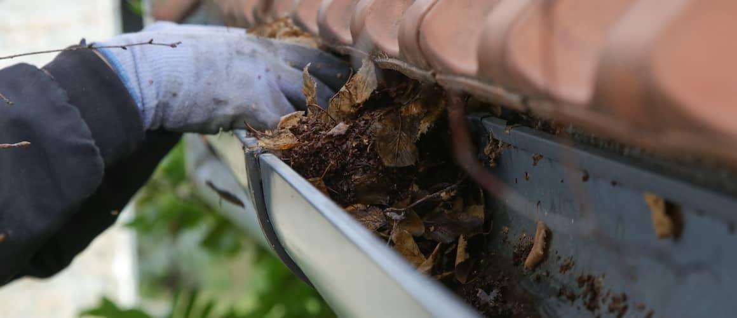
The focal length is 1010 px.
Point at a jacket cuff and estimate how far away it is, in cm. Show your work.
Position in the image: (100, 101)
Edge pixels: (66, 51), (133, 151)
Apparent size = √((133 - 66)² + (151 - 51)²) = 120 px
Real size ≈ 10.0 cm
Distance from the camera = focal length · real size / apparent size = 1010 · 10.0 / 120 = 84.2 cm
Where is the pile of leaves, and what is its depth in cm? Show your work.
Position in the image: (388, 166)
Edge pixels: (304, 82), (477, 257)
Apparent size = √((477 - 304)² + (257 - 82)²) = 246 px
Real size ≈ 17.3 cm
Distance from the camera = focal length · real size / apparent size = 1010 · 17.3 / 246 = 71.0 cm
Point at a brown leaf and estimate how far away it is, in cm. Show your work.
Position in the image: (354, 92)
Edge pixels: (334, 117), (374, 65)
Apparent size = √((374 - 334)² + (117 - 65)²) = 66 px
Real size ≈ 4.8 cm
Distance from the camera = focal length · real size / apparent size = 1010 · 4.8 / 66 = 73.5 cm
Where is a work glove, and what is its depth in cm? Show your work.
Position in the image: (216, 77)
Edge pixels: (108, 62), (342, 82)
Apparent size = √((342 - 108)² + (82 - 62)²) = 235 px
Real size ≈ 20.0 cm
Distance from the camera = focal length · real size / apparent size = 1010 · 20.0 / 235 = 86.0 cm
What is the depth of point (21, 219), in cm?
79.9
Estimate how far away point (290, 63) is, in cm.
86.1
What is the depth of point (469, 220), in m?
0.691
